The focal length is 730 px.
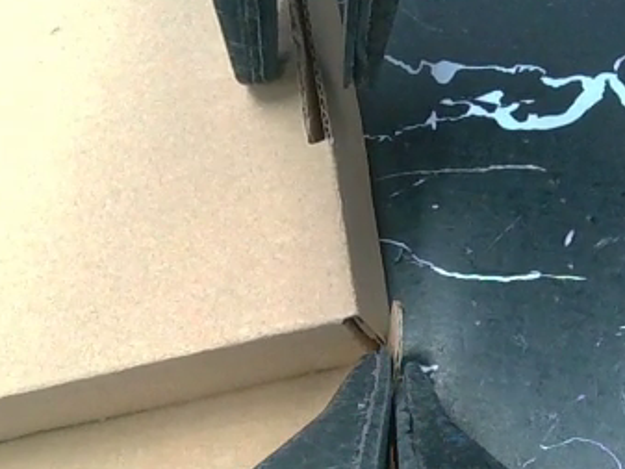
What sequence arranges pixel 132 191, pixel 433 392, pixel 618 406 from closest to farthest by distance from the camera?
pixel 433 392
pixel 618 406
pixel 132 191

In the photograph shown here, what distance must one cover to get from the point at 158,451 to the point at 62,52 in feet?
0.323

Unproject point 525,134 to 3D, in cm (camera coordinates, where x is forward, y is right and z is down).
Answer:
(17.8, 5.3, -2.5)

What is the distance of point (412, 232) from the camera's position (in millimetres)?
175

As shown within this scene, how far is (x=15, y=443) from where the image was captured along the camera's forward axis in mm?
175

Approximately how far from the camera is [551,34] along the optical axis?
0.188m

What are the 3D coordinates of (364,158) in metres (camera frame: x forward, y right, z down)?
(0.183, 0.013, -0.019)

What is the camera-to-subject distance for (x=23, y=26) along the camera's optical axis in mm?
193

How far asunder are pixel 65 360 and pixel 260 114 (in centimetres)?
6.6

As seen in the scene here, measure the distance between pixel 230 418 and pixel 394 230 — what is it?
0.058m

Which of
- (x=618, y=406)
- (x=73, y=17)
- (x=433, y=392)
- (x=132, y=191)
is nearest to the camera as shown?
(x=433, y=392)

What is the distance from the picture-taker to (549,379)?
0.497ft

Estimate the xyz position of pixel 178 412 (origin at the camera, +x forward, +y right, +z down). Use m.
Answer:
(0.168, -0.030, 0.041)

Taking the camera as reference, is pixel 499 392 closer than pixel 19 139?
Yes

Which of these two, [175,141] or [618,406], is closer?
[618,406]

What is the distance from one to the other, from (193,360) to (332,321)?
0.030 meters

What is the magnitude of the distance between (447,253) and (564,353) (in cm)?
3.6

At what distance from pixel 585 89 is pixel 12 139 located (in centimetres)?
13.8

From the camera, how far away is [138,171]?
0.167m

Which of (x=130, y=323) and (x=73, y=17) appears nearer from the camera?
(x=130, y=323)

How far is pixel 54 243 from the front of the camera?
6.52 inches

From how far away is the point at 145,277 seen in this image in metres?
0.156

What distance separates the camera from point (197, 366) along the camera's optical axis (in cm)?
15.2
